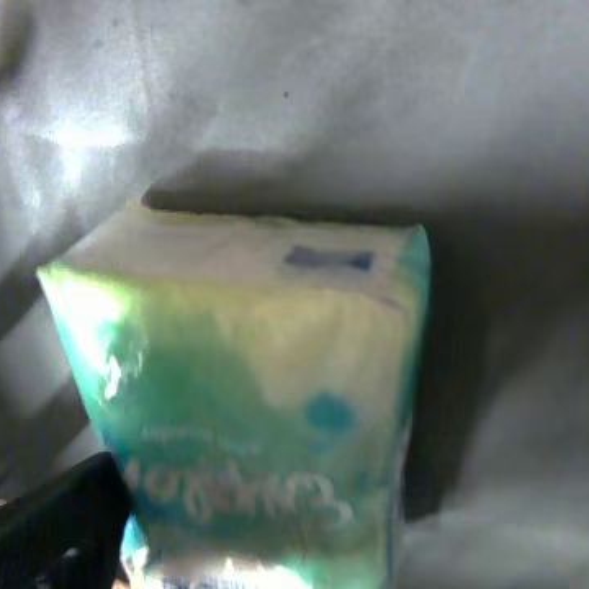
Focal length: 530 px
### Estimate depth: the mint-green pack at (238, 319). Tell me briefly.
Approximately 6.8 centimetres.

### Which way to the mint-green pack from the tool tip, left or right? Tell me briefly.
Left, that's it.

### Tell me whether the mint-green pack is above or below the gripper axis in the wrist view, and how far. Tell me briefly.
That's 4.0 centimetres up, gripper frame.

